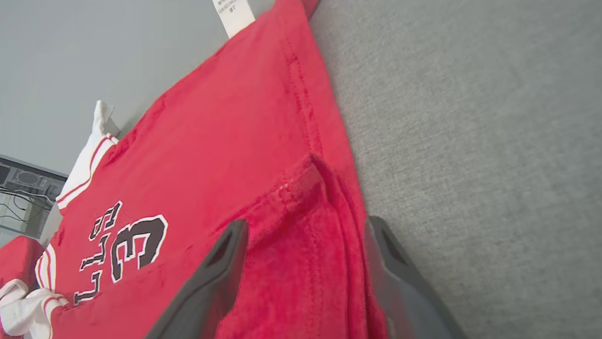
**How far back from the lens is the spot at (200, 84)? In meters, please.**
Approx. 0.236 m.

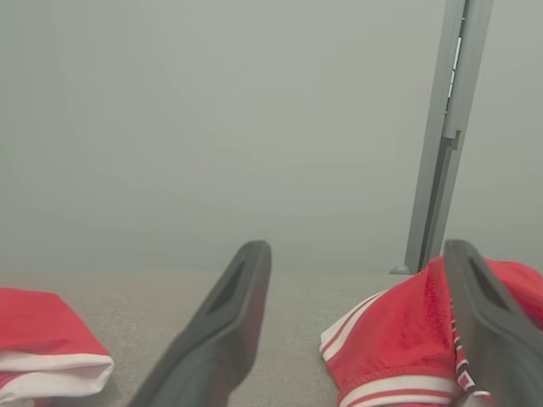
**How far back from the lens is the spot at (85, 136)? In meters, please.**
Approx. 0.726 m.

